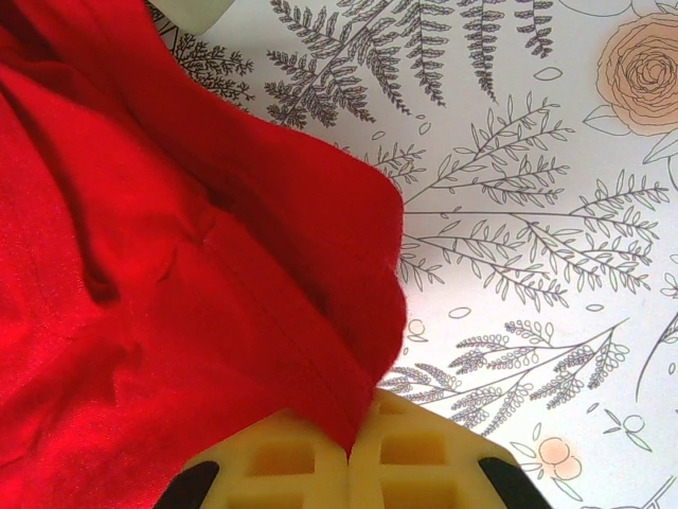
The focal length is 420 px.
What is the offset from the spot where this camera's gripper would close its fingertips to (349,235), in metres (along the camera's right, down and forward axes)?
(0.001, -0.041, 0.036)

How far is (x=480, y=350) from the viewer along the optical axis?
0.15 metres

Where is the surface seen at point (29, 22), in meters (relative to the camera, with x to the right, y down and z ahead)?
(-0.119, -0.088, 0.155)

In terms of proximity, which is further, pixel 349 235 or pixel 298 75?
pixel 298 75

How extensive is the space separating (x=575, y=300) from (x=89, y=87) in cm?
19.6

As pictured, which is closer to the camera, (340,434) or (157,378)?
(340,434)

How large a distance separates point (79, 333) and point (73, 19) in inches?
4.69

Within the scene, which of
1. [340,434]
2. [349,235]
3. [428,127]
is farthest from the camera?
[428,127]

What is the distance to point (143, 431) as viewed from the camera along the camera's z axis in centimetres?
14.5

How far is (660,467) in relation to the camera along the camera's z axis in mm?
146

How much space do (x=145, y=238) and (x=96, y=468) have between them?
0.290ft

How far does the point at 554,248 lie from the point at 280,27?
12.9 centimetres

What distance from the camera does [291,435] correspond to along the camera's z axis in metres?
0.07

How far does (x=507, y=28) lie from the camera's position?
0.476 ft

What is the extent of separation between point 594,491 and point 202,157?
0.19m

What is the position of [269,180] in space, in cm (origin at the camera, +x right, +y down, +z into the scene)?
(-2.5, -2.5, 14.2)

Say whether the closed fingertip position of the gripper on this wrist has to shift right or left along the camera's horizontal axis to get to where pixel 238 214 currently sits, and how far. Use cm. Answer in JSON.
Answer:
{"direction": "left", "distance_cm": 3.6}

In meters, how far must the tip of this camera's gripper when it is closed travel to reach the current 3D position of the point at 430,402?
0.07

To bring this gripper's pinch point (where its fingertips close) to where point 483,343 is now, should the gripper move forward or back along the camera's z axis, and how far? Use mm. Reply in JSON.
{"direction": "forward", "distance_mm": 58}

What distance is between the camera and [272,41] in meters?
0.15

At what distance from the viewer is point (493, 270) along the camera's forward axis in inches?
5.88

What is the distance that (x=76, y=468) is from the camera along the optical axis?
15.5cm

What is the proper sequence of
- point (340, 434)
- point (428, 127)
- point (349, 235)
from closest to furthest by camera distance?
point (340, 434) < point (349, 235) < point (428, 127)

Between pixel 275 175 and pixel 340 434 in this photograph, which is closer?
pixel 340 434

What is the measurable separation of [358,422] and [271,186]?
90mm

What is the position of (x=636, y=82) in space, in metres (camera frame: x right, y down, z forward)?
(0.102, -0.059, 0.141)

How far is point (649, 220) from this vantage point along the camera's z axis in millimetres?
143
